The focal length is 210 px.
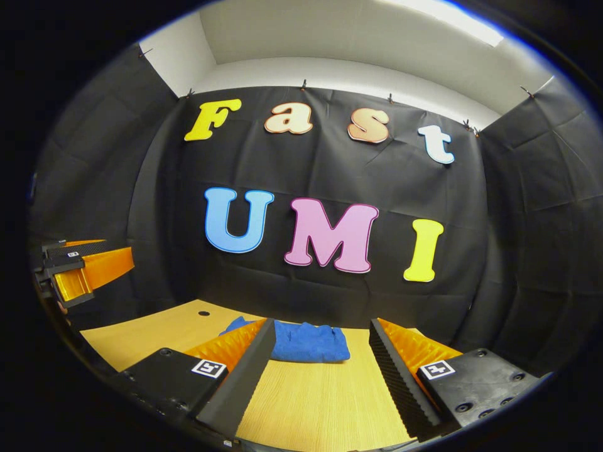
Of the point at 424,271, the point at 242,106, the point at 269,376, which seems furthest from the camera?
the point at 242,106

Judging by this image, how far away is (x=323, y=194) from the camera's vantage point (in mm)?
774

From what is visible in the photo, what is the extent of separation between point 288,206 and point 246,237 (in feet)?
0.73

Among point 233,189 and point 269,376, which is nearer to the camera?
point 269,376

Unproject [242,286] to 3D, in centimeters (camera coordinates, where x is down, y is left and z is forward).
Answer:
(29.8, 26.2, 82.1)

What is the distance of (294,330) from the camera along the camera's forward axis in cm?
69.8

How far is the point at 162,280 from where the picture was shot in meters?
0.82

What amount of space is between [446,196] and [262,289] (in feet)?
3.02

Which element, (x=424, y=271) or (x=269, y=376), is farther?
(x=424, y=271)

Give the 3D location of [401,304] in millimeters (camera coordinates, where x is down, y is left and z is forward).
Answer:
(380, -422, 722)

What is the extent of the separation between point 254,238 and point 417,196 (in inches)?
27.45

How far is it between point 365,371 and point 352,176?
784mm

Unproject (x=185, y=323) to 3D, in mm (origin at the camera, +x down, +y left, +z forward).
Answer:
(412, 453, 587)

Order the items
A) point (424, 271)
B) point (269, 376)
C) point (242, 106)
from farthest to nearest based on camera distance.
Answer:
1. point (242, 106)
2. point (424, 271)
3. point (269, 376)

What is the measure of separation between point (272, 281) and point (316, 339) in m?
0.32

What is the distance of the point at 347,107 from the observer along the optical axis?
30.78 inches

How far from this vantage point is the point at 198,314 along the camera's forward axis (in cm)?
69.6

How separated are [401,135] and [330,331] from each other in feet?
3.31

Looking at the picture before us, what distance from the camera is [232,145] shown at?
0.82 meters

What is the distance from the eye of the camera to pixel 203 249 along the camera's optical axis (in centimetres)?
83.7

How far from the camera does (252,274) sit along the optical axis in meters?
0.81

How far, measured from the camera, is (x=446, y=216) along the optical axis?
27.50 inches
